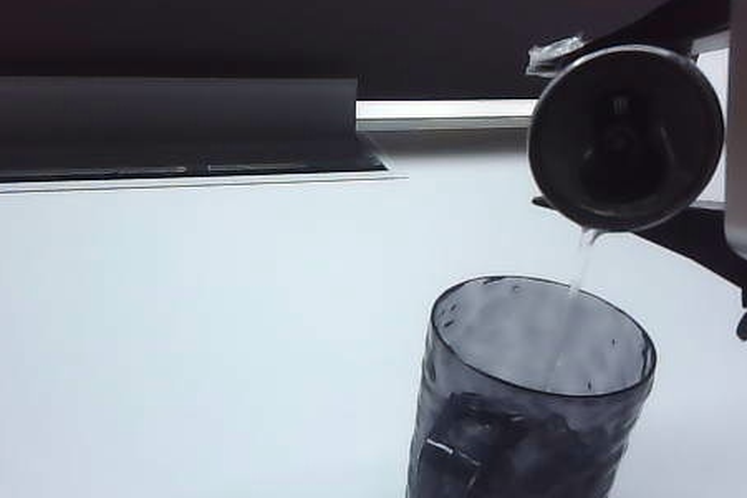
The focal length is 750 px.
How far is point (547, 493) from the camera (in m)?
0.25
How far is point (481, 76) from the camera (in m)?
0.76
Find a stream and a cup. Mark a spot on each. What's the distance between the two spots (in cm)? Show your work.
Stream: at (582, 267), depth ~ 51.6 cm
Cup: at (529, 444), depth ~ 23.5 cm
Difference across the image ~ 12.3 cm
Depth difference = 51.6 - 23.5 = 28.1 cm
Total distance = sqrt(difference across the image**2 + depth difference**2) = sqrt(12.3**2 + 28.1**2) = 30.7 cm
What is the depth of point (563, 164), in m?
0.23
